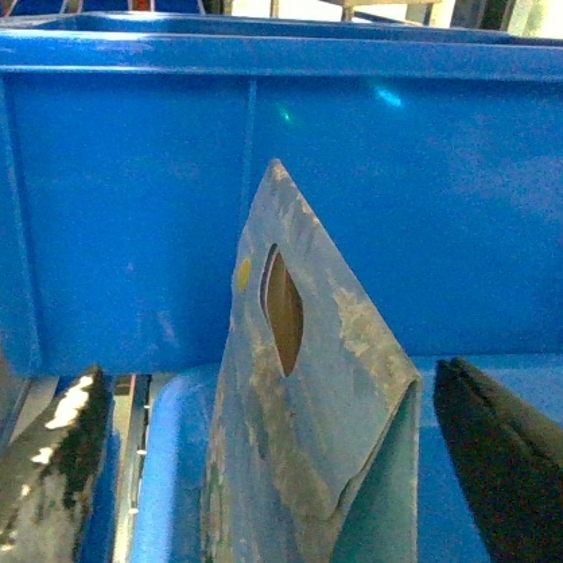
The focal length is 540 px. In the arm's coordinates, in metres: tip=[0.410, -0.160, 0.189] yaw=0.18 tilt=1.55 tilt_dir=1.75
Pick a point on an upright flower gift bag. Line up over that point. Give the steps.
Upright flower gift bag: at (303, 384)
Going straight down, the gripper lands at: (258, 522)
Offset right in the image ≈ 0.008 m
Offset up in the image ≈ 0.013 m
Image right, in the arm's axes = (cos(yaw), sin(yaw)) = (cos(0.18), sin(0.18)) = (0.984, 0.179)
Image up, in the arm's axes = (-sin(yaw), cos(yaw)) = (-0.179, 0.984)
Move = offset right * image right + offset up * image up = 0.008 * (0.984, 0.179) + 0.013 * (-0.179, 0.984) = (0.006, 0.014) m
Goal = tip + move = (0.410, -0.160) + (0.006, 0.014) = (0.416, -0.146) m
Distance to move = sqrt(0.006^2 + 0.014^2) = 0.015 m
Lined up before moving (within 0.02 m)? 0.015 < 0.02, so yes
